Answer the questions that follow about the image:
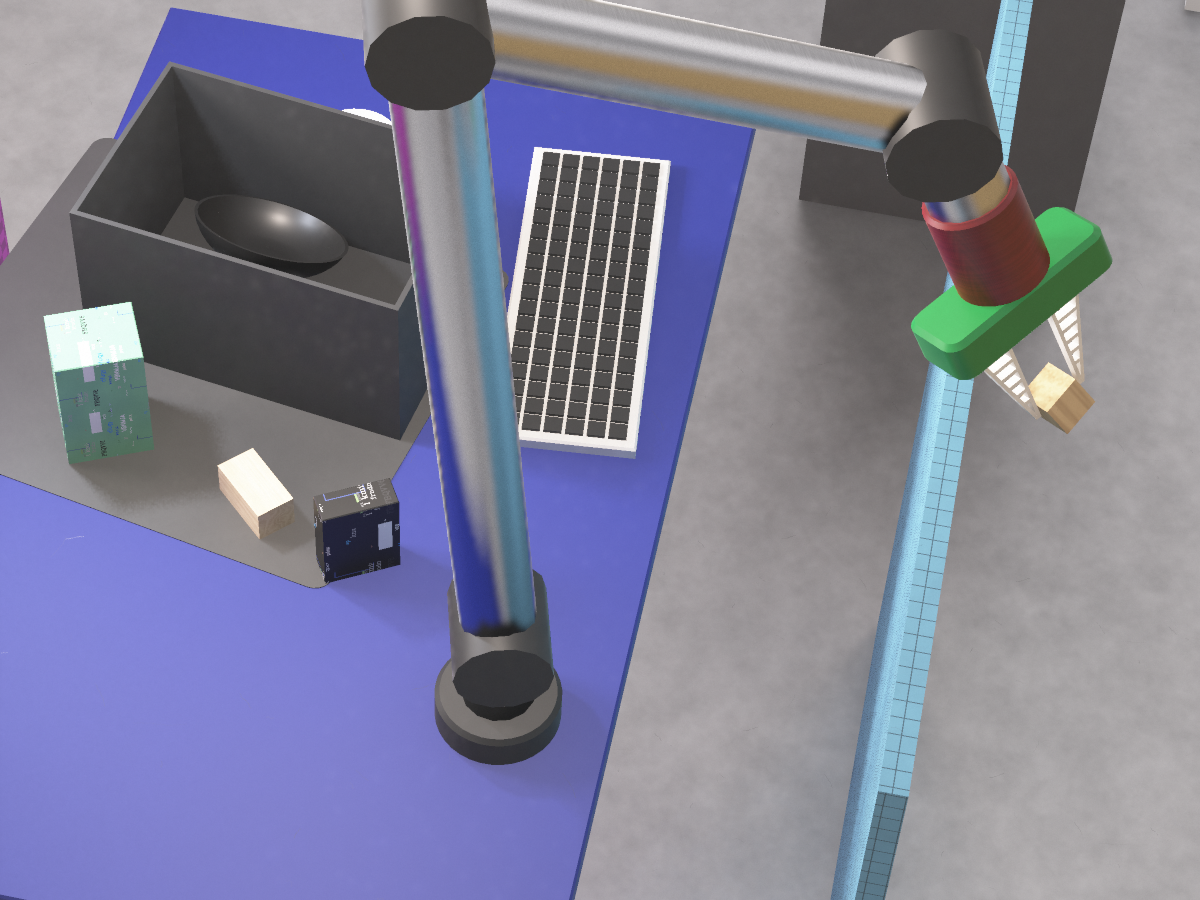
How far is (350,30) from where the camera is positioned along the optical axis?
13.328 ft

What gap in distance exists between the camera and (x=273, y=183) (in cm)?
267.5

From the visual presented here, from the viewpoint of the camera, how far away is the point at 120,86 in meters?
3.974

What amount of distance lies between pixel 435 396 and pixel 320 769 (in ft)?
1.428

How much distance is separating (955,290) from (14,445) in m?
0.903

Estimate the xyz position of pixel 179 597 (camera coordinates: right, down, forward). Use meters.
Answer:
(-0.351, 0.123, 2.450)

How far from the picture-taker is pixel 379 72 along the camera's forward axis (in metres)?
1.767

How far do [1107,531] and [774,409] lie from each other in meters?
0.437

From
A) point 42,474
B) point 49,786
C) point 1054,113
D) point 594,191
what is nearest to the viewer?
point 49,786

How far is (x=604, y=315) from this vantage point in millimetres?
2646

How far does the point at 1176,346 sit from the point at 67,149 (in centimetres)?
147.5

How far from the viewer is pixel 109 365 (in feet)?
8.031

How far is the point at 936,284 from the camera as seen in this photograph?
12.492 ft

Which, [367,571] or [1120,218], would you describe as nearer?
[367,571]

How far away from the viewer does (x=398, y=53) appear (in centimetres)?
175.6

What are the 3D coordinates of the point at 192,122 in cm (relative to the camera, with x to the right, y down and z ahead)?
(-36.8, -29.6, 265.1)

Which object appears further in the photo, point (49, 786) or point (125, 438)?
point (125, 438)
